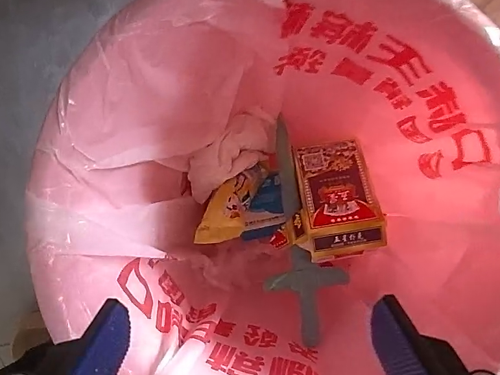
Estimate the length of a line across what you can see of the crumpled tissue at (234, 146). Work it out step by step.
Physical span ≈ 9.1 cm
Edge pixels: (188, 181), (275, 117)
Span in the image = √((275 − 188)² + (181 − 117)²) = 108 px
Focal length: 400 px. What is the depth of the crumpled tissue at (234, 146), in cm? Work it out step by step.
Depth = focal length × physical span ÷ span in the image = 400 × 9.1 ÷ 108 = 33.7 cm
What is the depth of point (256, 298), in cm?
32.3
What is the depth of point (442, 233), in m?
0.253
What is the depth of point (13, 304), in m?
0.441
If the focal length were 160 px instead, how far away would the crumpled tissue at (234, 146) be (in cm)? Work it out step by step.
Depth = focal length × physical span ÷ span in the image = 160 × 9.1 ÷ 108 = 13.5 cm
